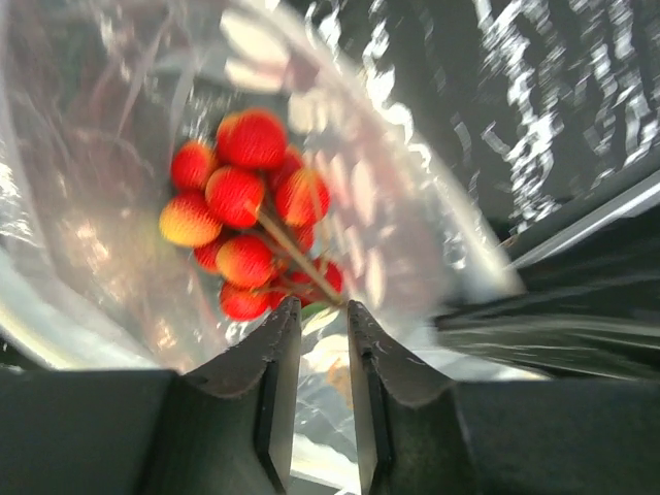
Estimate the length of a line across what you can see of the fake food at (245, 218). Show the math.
Real size: about 14.2 cm
Endpoints: (228, 115), (262, 315)
Size in pixels = sqrt((262 - 228)^2 + (315 - 115)^2) = 203 px
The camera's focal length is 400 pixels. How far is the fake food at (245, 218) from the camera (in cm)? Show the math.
Depth = focal length * real size / size in pixels = 400 * 14.2 / 203 = 28.0 cm
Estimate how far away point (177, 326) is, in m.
0.333
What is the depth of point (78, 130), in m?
0.274
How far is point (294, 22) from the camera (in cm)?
30.3
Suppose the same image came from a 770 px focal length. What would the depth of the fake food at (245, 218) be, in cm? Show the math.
Depth = focal length * real size / size in pixels = 770 * 14.2 / 203 = 53.9 cm
